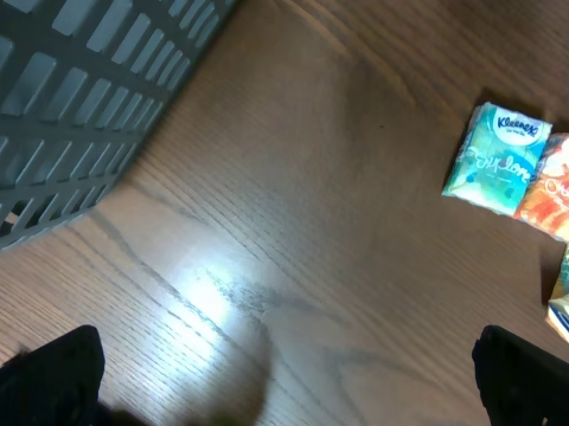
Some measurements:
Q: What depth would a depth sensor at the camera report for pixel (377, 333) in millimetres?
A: About 333 millimetres
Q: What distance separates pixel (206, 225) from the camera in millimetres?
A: About 334 millimetres
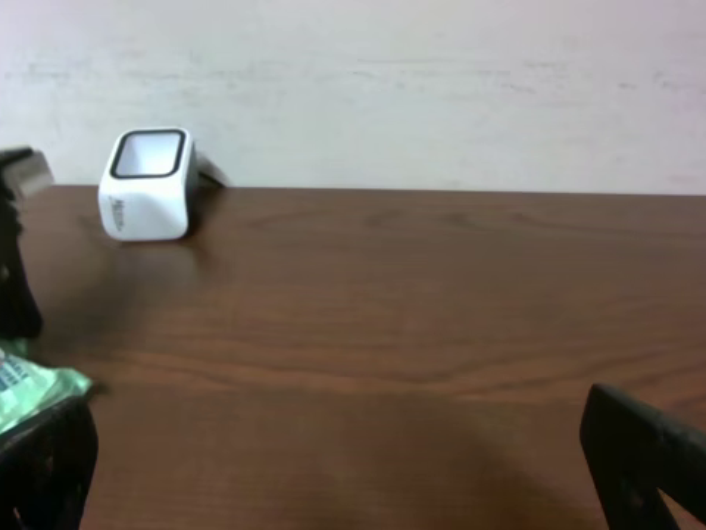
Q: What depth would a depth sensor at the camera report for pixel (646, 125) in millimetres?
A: About 552 millimetres
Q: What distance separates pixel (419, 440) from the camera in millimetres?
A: About 287 millimetres
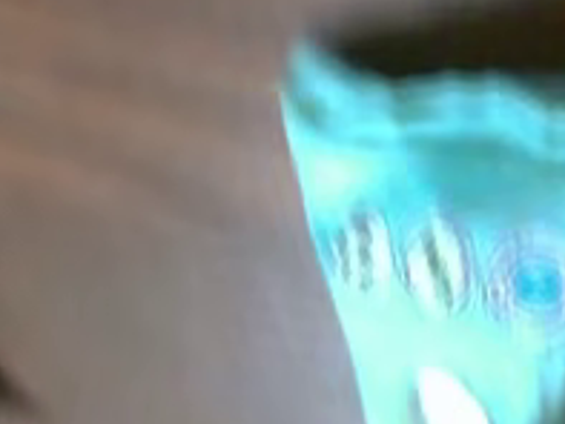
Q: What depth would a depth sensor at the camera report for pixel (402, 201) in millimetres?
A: About 130 millimetres
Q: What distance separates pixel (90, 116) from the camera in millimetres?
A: About 187 millimetres
